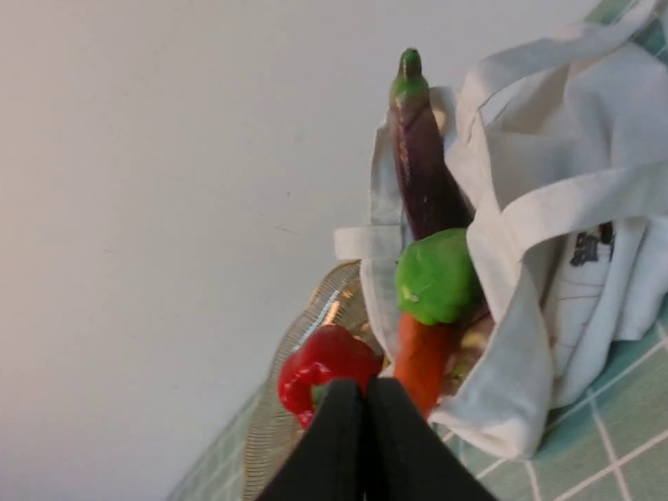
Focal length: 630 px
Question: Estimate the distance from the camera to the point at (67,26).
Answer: 20.1 inches

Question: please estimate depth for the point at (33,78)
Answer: 21.0 inches

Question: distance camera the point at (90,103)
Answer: 21.7 inches

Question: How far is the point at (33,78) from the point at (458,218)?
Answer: 14.7 inches

